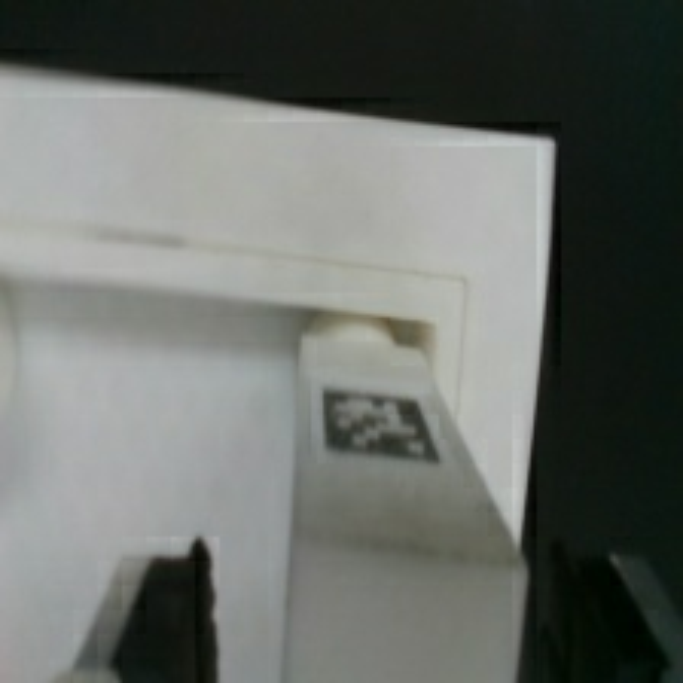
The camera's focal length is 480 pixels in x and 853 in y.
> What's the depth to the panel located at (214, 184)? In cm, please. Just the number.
11
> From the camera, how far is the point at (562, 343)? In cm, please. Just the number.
16
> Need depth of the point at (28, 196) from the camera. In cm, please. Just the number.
11
